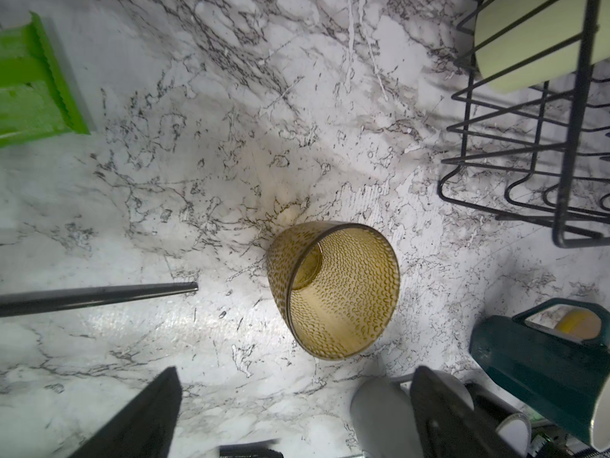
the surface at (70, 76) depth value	14.3 centimetres
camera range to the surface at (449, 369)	32.1 centimetres
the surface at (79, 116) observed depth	14.1 centimetres
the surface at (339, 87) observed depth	21.3 centimetres
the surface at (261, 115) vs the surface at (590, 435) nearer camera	the surface at (261, 115)
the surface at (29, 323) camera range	14.8 centimetres
